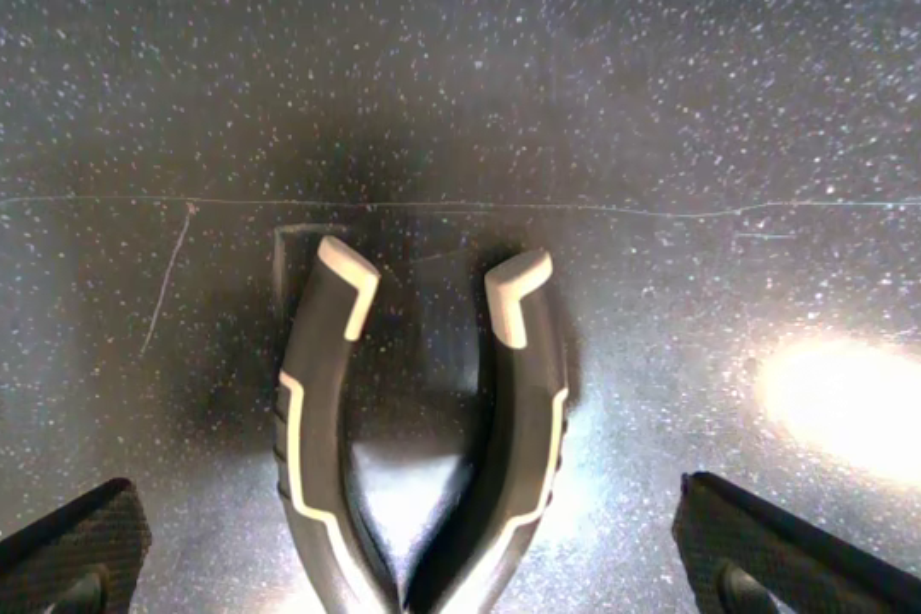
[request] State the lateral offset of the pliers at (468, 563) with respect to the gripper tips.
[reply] Just about 14 mm to the right.
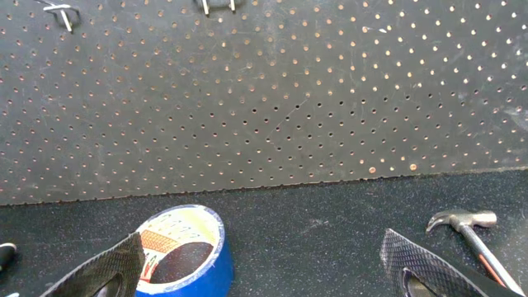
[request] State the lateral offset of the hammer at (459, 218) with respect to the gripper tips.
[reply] Just about 190 mm to the right.
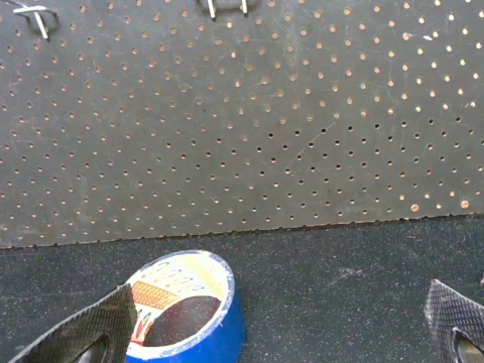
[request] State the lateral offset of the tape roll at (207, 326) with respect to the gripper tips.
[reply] Just about 47 mm to the left.
